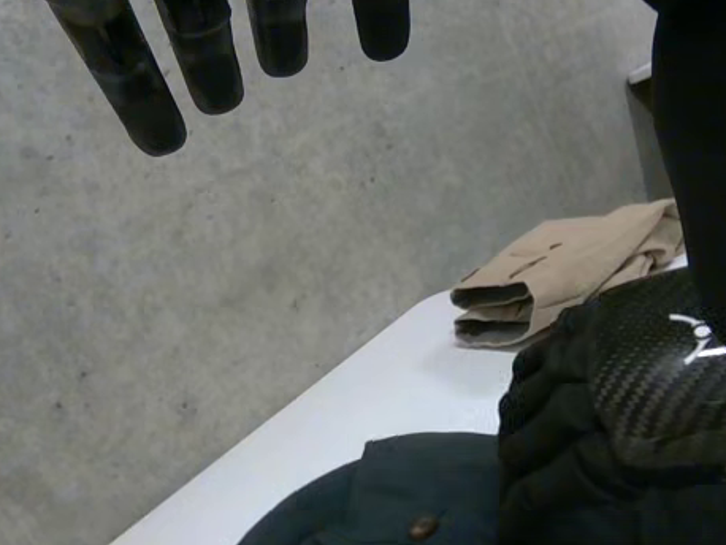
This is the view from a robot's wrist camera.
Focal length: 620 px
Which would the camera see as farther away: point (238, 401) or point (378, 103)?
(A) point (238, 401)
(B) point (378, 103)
B
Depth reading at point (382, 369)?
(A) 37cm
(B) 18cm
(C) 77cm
C
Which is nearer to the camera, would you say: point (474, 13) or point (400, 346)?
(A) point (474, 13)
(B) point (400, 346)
B
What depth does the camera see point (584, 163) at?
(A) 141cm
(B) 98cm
A
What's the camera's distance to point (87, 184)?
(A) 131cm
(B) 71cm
B
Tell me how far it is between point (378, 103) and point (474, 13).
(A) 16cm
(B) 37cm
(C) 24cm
B
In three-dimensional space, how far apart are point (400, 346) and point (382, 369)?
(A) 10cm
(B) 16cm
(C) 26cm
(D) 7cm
D
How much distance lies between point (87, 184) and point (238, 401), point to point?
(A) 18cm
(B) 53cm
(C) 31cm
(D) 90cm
C
